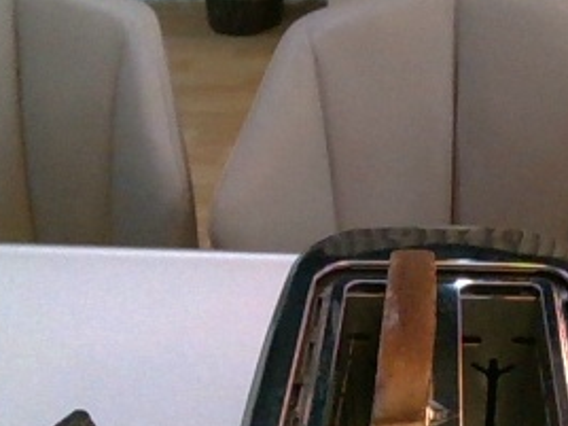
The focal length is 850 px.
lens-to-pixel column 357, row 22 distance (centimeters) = 87
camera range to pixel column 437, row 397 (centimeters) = 32
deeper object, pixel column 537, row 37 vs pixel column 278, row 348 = pixel column 537, row 37
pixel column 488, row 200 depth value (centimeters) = 90
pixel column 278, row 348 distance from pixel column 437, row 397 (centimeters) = 8
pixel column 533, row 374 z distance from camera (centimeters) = 39
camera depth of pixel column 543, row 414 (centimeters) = 35
